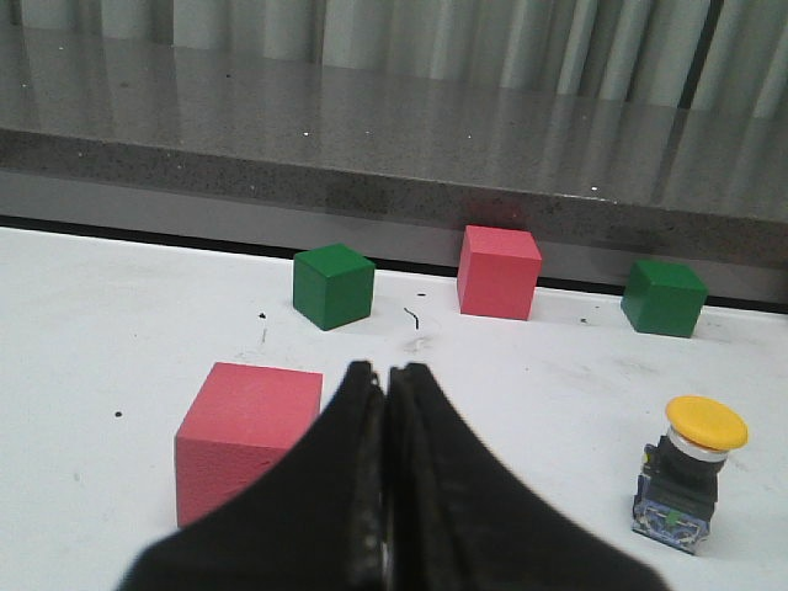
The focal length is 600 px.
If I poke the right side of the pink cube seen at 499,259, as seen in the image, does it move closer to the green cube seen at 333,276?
Yes

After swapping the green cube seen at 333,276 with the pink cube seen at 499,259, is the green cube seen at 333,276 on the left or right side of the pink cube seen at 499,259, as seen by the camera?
Right

